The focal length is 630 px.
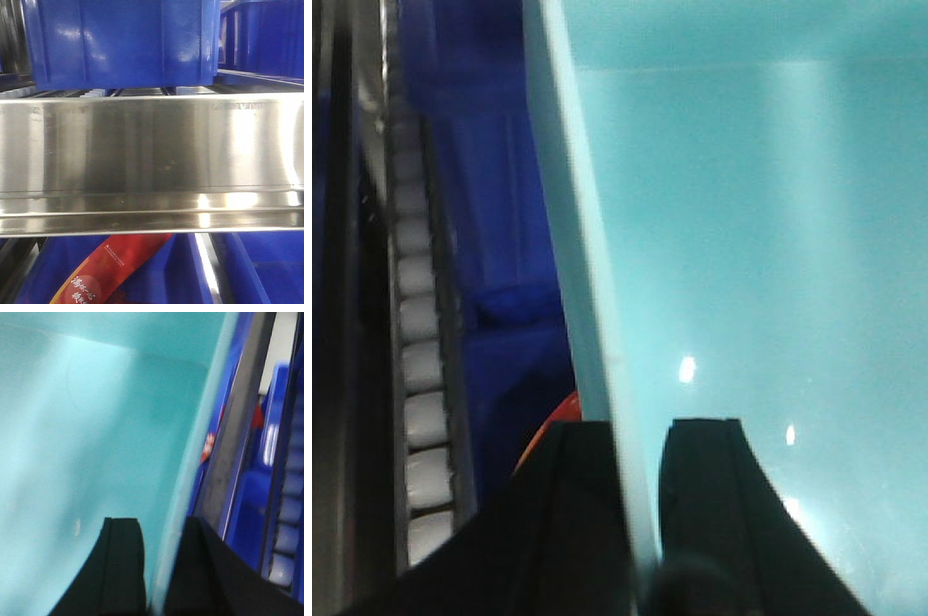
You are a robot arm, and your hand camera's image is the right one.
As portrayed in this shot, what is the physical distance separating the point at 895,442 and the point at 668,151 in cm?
12.5

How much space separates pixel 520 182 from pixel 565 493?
0.332m

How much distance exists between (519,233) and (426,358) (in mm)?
103

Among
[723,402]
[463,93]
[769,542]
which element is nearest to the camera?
[769,542]

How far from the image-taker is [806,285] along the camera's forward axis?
0.219 metres

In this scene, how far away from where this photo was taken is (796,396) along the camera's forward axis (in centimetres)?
20.8

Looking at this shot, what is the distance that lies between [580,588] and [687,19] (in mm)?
183

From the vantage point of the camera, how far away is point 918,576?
202 millimetres

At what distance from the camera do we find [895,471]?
0.210 meters

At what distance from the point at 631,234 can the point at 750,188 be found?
1.85 inches

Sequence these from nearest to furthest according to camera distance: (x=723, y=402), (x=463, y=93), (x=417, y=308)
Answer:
(x=723, y=402), (x=463, y=93), (x=417, y=308)

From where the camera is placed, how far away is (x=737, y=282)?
21.4 centimetres

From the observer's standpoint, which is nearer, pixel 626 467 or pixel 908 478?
pixel 626 467

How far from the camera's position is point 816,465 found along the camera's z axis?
0.204 meters

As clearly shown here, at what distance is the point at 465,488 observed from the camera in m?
0.371

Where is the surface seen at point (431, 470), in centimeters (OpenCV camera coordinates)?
(-10.9, 9.4, 37.6)

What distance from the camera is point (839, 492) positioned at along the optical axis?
20.3 centimetres

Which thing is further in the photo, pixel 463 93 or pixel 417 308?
pixel 417 308

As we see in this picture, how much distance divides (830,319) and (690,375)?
0.182 ft

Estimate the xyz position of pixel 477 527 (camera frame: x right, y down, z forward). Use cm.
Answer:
(-1.7, 2.7, 7.9)

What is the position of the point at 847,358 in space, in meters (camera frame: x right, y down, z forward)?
(0.077, 0.017, 0.215)

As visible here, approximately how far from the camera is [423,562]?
0.073 metres

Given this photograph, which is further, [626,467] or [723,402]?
[723,402]
